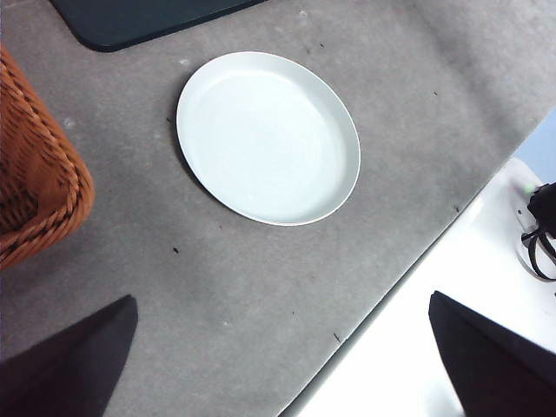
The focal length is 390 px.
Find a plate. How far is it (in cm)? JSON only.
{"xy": [269, 141], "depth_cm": 39.4}
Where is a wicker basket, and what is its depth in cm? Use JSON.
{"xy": [47, 193], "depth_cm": 27.4}
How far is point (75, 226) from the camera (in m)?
0.252
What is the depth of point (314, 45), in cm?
46.9
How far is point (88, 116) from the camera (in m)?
0.337
